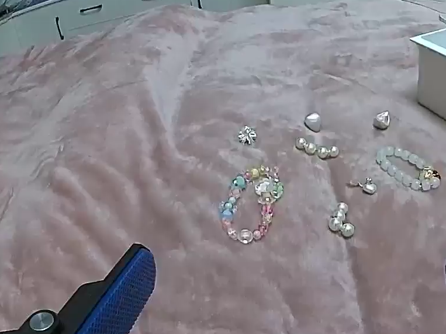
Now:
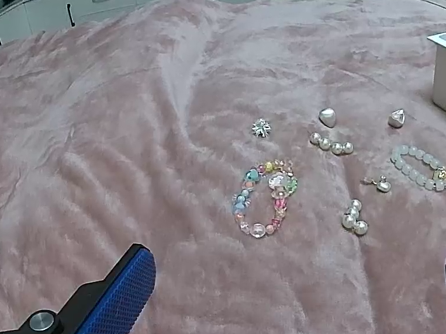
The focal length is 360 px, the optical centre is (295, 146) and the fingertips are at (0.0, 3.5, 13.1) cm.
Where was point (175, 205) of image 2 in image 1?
[163, 215]
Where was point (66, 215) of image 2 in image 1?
[58, 228]
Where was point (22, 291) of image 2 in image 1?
[17, 304]
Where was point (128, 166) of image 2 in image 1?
[117, 177]
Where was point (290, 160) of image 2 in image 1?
[276, 166]
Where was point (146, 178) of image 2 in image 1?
[135, 189]
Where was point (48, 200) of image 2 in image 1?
[40, 214]
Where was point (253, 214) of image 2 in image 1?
[240, 221]
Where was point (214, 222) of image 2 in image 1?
[202, 229]
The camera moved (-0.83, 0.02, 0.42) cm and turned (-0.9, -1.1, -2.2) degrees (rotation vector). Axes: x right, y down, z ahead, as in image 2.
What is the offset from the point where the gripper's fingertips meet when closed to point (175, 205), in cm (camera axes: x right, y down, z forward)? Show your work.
Same point in image 1: (163, 215)
Lens distortion: too large to triangulate
Depth ≈ 29.8 cm
Right of the camera ≈ -10.5 cm
Down from the camera ≈ 5.2 cm
From the fingertips = (right, down, depth) − fingertips = (-10.5, 5.2, 29.8) − (0.0, 3.5, 13.1) = (-10.5, 1.7, 16.7) cm
Between the fingers? no
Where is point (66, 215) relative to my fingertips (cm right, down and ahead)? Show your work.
Same point in image 1: (58, 228)
Lens distortion: too large to triangulate
Depth ≈ 26.1 cm
Right of the camera ≈ -19.9 cm
Down from the camera ≈ 6.0 cm
From the fingertips = (right, down, depth) − fingertips = (-19.9, 6.0, 26.1) − (0.0, 3.5, 13.1) = (-19.9, 2.5, 13.0) cm
Between the fingers? no
